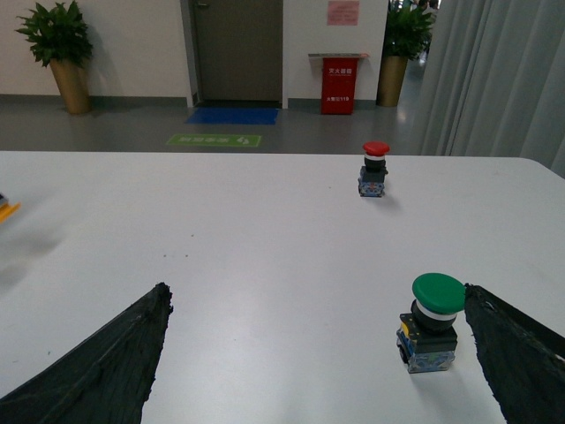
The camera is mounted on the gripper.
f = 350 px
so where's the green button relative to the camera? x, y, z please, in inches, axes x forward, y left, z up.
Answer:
[9.3, -4.2, -2.1]
